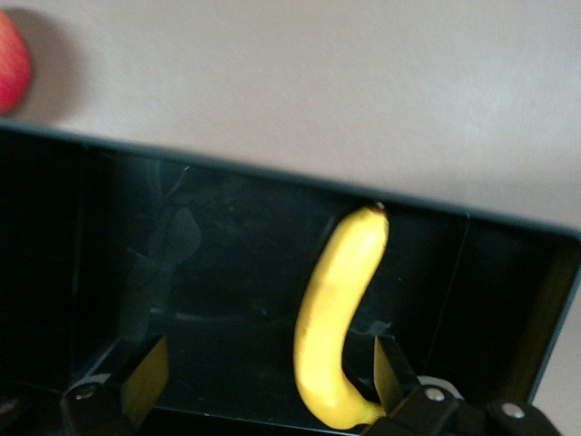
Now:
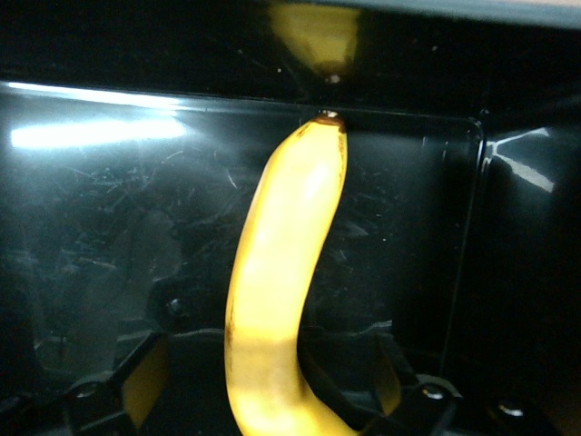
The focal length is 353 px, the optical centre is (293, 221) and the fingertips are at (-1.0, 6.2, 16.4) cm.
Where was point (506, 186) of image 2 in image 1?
[479, 260]
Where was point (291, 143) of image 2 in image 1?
[357, 223]
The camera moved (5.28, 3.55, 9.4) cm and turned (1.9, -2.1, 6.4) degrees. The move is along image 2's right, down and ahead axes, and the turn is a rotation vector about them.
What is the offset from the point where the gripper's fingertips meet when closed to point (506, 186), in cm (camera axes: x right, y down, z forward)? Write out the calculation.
Match in image 1: (479, 260)
Lens distortion: small
Corrected for the turn = (479, 260) rotated by (-1.9, 2.1, -6.4) degrees = (500, 251)
Shift in y = 251 - 186 = 65 px
Pixels from centre = 251 - 221 = 30 px
Depth = (focal length * move down - pixels from centre * move ahead) / shift = (353 * 3.55 - 30 * 9.4) / 65 = (1253.15 - 282) / 65 = 971.15 / 65 = 14.9 cm
Right of the camera = (x - centre x) * depth / focal length = (506 - 293) * 14.9 / 353 = 9.0 cm
Down from the camera = (y - centre y) * depth / focal length = (186 - 221) * 14.9 / 353 = -1.5 cm
From the fingertips = (right, down, depth) - fingertips = (9.0, -1.5, 14.9) - (-1.0, 6.2, 16.4) = (10.0, -7.7, -1.5) cm
Would the fingertips close on that exact spot? no
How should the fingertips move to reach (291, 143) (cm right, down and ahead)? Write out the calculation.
Match in image 1: (357, 223)
Lens distortion: small
Corrected for the turn = (357, 223) rotated by (-1.9, 2.1, -6.4) degrees = (371, 227)
Shift in y = 227 - 143 = 84 px
Pixels from centre = 227 - 221 = 6 px
Depth = (focal length * move down - pixels from centre * move ahead) / shift = (353 * 3.55 - 6 * 9.4) / 84 = (1253.15 - 56.4) / 84 = 1196.75 / 84 = 14.2 cm
Right of the camera = (x - centre x) * depth / focal length = (291 - 293) * 14.2 / 353 = -0.1 cm
Down from the camera = (y - centre y) * depth / focal length = (143 - 221) * 14.2 / 353 = -3.1 cm
From the fingertips = (right, down, depth) - fingertips = (-0.1, -3.1, 14.2) - (-1.0, 6.2, 16.4) = (0.9, -9.3, -2.2) cm
Would the fingertips close on that exact spot? no
